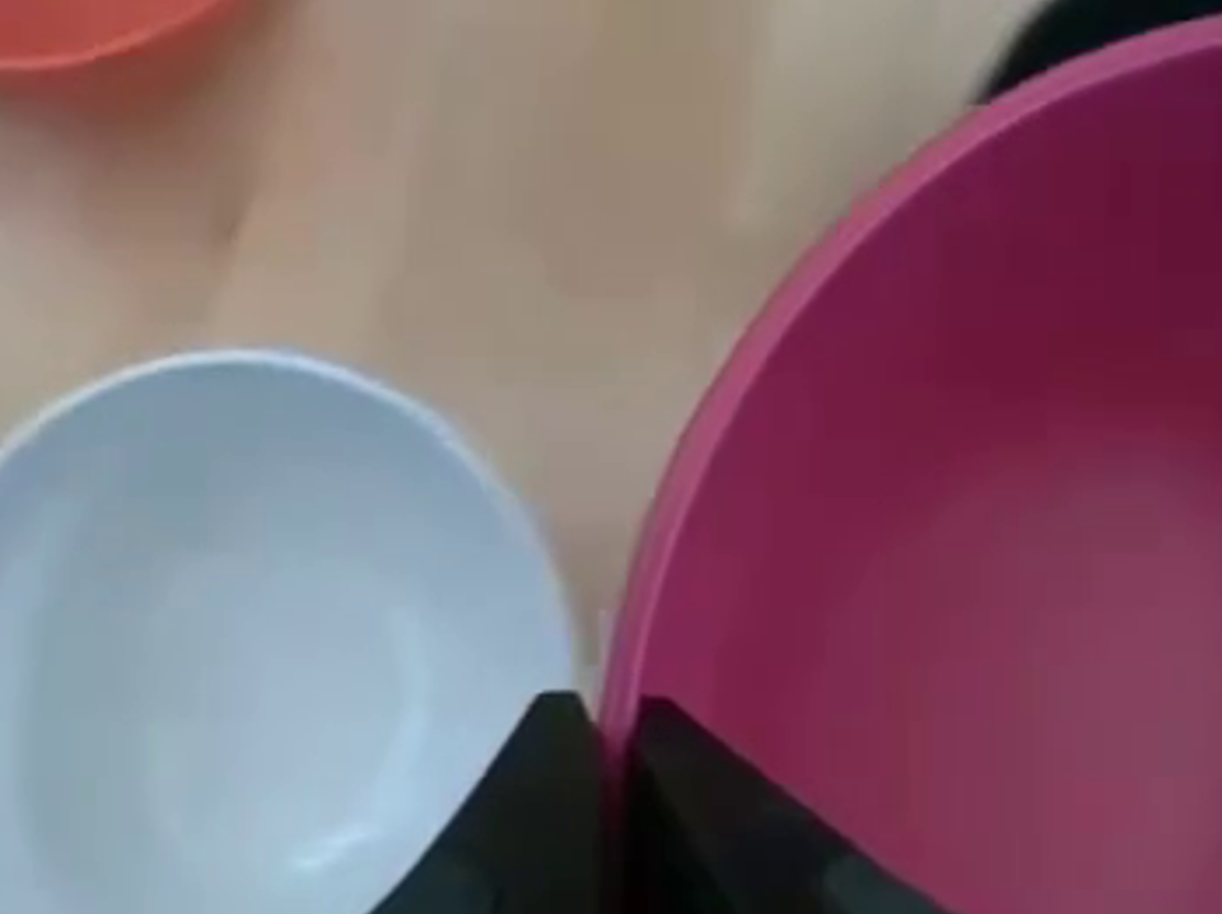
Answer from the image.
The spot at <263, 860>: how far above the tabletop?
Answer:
~1.2in
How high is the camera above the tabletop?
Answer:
~13.1in
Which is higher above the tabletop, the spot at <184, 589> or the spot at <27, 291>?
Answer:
The spot at <184, 589>
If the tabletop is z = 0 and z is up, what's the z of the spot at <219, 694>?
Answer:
~0.9in
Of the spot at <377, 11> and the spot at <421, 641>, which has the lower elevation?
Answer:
The spot at <377, 11>
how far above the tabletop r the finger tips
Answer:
~8.8in
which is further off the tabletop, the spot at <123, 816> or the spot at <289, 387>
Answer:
The spot at <289, 387>
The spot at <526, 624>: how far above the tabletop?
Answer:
~2.5in
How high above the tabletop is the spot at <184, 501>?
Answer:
~1.8in
